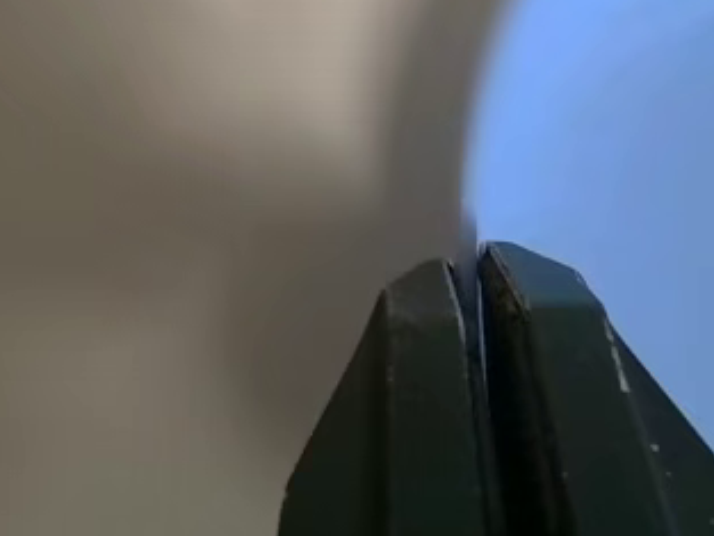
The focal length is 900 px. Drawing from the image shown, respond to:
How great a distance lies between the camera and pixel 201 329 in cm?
11.2

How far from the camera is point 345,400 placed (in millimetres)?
72

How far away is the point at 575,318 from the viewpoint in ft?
0.25

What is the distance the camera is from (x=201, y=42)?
116 mm

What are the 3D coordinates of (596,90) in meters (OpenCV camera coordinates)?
(0.033, -0.024, 0.122)

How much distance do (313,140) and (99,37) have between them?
0.03m

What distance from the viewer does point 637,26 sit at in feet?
0.41

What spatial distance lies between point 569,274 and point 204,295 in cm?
4.8

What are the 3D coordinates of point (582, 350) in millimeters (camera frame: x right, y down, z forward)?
(18, 7, 73)

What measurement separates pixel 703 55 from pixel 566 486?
91 millimetres

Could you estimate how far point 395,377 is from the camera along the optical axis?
70 millimetres

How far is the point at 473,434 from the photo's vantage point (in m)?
0.07

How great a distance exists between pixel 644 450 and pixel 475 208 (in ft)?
0.17

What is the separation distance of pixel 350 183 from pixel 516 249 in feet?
0.11

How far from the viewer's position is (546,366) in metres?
0.07

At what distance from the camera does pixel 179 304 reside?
0.11 meters

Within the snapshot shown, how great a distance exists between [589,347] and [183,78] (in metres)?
0.07

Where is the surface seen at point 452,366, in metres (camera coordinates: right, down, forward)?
(0.008, 0.008, 0.072)
